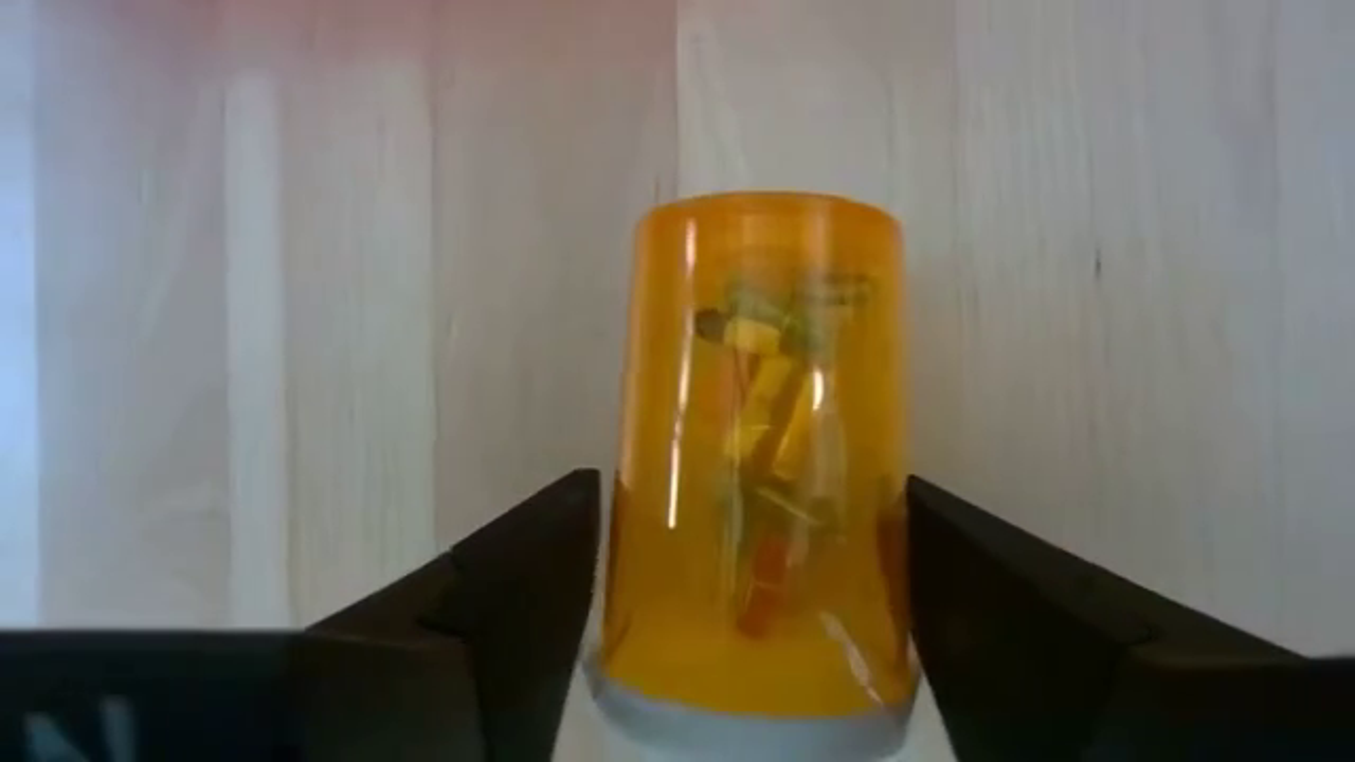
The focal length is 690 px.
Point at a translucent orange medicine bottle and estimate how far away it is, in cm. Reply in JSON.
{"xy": [763, 424], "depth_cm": 9.0}
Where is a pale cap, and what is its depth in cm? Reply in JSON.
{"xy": [759, 731], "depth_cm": 8.6}
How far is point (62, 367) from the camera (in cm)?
15.5
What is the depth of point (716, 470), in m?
0.09
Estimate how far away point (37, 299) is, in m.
0.16
